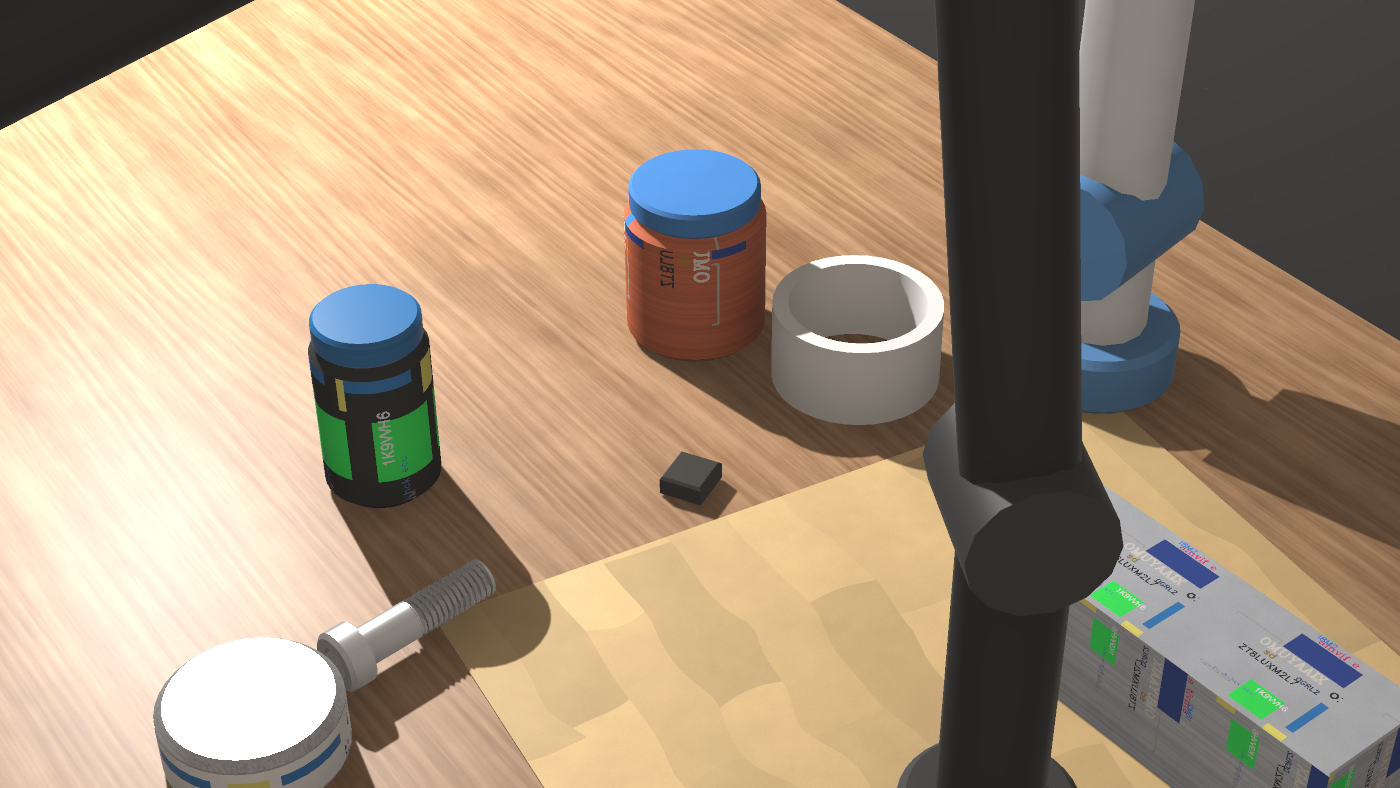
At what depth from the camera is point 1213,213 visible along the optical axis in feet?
4.899

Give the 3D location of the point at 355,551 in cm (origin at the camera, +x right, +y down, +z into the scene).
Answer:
(-17.4, 7.9, 112.5)

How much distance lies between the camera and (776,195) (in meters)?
1.391

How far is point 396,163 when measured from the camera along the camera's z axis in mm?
1425

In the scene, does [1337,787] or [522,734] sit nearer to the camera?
[1337,787]

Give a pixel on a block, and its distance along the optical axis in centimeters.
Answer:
[690,478], 115.0 centimeters

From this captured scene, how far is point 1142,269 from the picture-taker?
1164 mm

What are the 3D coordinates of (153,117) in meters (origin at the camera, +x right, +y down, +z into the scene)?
(-0.361, -0.183, 1.474)

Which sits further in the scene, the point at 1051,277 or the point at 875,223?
the point at 875,223

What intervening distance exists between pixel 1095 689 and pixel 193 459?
49.1 centimetres

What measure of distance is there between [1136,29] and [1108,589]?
282 mm

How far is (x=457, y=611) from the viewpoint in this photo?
1069 mm

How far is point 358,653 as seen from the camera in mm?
1027

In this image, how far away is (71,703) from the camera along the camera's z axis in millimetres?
1041

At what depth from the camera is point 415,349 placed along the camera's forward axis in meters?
1.110

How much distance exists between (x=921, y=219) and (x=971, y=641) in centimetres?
54.2

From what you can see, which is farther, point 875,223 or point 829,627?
point 875,223

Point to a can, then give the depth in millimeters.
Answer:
[253, 718], 983 millimeters

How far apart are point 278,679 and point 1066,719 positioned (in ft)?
1.179
